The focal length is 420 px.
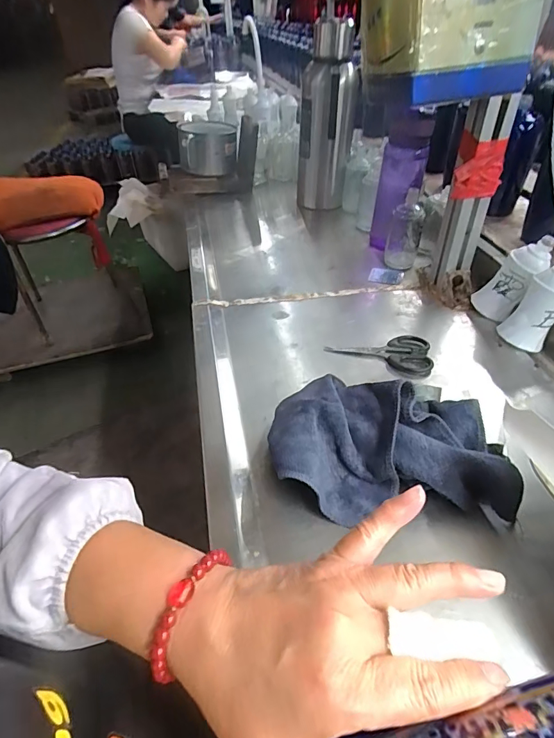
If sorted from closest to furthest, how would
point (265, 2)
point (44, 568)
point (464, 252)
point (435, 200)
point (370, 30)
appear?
1. point (44, 568)
2. point (370, 30)
3. point (464, 252)
4. point (435, 200)
5. point (265, 2)

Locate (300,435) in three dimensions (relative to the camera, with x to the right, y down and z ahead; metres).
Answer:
(0.021, 0.061, 0.387)

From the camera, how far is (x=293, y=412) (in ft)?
1.367

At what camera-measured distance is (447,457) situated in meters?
0.356

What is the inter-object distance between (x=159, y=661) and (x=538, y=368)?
526 mm

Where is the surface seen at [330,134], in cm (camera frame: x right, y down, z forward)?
(10.3, -45.3, 81.6)

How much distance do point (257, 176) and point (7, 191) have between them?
1047 millimetres

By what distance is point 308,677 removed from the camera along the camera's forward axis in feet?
0.562

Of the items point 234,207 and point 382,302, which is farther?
point 234,207

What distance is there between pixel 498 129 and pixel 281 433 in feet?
1.534

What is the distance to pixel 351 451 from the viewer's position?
0.399m

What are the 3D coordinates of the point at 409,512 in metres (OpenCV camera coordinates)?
(0.070, 0.076, 0.224)

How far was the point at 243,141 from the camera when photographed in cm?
100.0

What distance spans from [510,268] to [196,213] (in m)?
0.660

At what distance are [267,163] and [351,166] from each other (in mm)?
270

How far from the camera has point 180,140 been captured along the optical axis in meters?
0.945

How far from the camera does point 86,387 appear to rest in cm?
162.6

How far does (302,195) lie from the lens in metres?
0.935

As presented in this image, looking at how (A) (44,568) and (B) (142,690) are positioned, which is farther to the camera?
(B) (142,690)

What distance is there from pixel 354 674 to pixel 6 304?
4.993ft

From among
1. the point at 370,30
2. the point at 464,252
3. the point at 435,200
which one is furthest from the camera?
the point at 435,200

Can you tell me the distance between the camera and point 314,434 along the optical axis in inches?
15.33

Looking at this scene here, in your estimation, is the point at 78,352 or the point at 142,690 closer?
the point at 142,690
